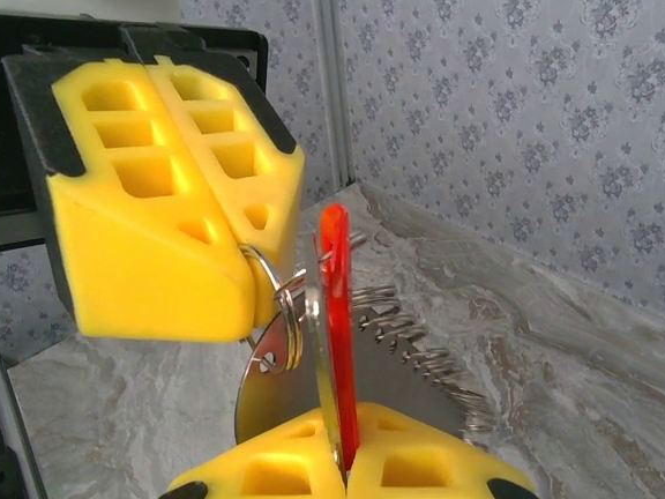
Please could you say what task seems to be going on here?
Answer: Two yellow grippers seem to be handling a thin red and silver item and metal rings, perhaps to attach or remove the item.
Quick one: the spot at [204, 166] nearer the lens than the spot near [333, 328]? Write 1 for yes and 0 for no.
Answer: 0
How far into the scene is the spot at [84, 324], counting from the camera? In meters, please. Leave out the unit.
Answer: 0.087
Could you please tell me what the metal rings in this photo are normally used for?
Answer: Metal rings like these are normally used to hold small items, such as keys or tags, together.
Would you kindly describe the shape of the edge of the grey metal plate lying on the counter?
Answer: The visible edge of the plate is curved, like part of a circle.
